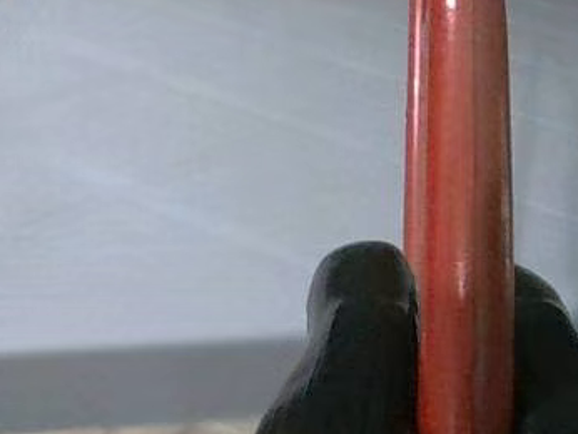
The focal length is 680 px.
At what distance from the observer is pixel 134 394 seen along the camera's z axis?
22.6 centimetres

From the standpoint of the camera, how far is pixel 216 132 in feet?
1.154

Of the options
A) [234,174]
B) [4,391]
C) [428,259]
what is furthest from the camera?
[234,174]

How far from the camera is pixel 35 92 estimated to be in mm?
377

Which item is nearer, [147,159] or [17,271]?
[17,271]

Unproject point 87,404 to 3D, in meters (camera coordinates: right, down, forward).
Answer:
(-0.063, 0.060, 0.225)

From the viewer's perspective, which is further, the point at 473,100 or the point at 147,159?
the point at 147,159

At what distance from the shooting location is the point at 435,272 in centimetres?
6.2

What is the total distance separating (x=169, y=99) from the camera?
383 mm

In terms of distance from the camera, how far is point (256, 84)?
0.412 metres

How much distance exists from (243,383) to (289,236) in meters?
0.067

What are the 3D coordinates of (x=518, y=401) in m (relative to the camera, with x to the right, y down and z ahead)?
(0.021, 0.017, 0.059)

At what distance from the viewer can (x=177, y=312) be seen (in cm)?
23.2

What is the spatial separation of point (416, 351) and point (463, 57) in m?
0.030

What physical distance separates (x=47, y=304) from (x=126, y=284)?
0.025 m

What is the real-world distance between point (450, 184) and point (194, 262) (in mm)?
200

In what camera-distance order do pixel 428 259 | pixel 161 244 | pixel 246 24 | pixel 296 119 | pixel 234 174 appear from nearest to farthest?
pixel 428 259 → pixel 161 244 → pixel 234 174 → pixel 296 119 → pixel 246 24

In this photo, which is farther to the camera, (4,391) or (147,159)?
(147,159)

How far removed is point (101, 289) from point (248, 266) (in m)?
0.051

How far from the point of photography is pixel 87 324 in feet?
0.740

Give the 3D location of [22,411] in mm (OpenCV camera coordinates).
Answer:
(-82, 61, 223)

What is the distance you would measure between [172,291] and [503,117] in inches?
7.47

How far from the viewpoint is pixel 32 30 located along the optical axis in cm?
46.1
